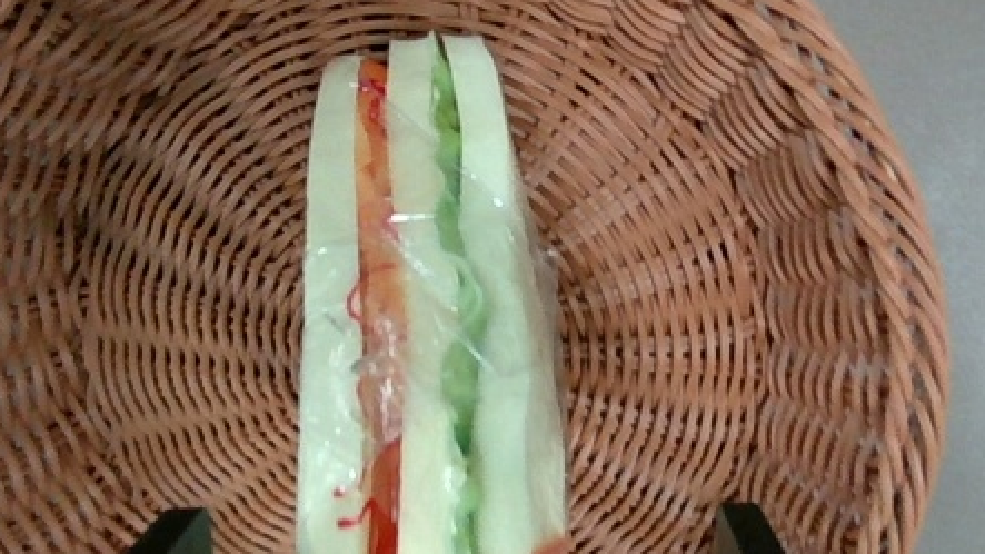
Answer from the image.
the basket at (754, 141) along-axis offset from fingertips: 0.08 metres
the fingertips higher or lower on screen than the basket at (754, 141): lower
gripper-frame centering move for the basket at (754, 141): 0.06 metres right / 0.07 metres up
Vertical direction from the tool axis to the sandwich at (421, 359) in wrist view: up
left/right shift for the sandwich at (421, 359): 0.02 metres left
